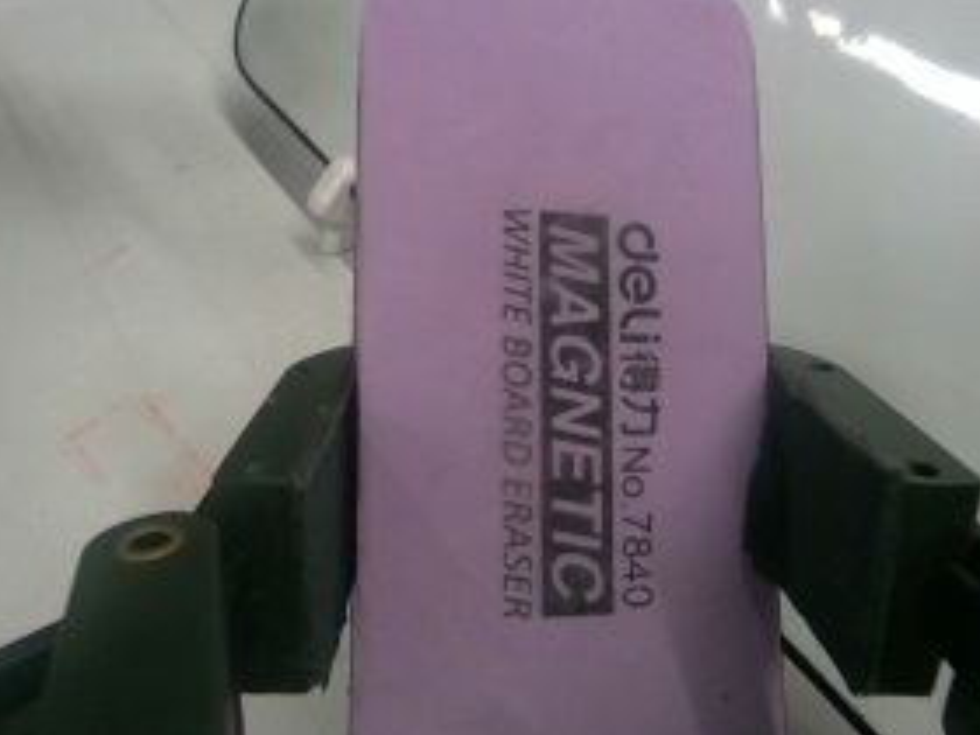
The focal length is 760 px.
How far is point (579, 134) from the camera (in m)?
0.08
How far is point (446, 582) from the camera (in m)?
0.08
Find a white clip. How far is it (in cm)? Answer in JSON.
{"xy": [334, 201], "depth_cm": 26.1}
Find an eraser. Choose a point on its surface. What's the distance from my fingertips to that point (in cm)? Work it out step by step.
Where the fingertips would meet: at (548, 404), depth ≈ 11.2 cm
Eraser: at (565, 614), depth ≈ 7.8 cm
Forward = object depth − fingertip depth = 7.8 − 11.2 = -3.4 cm
Right of the fingertips ≈ -0.1 cm
Down from the fingertips ≈ 2.0 cm
Straight-line distance = √(forward² + right² + down²) = √((-3.4)² + (-0.1)² + 2.0²) = 3.9 cm
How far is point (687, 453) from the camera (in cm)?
8.2
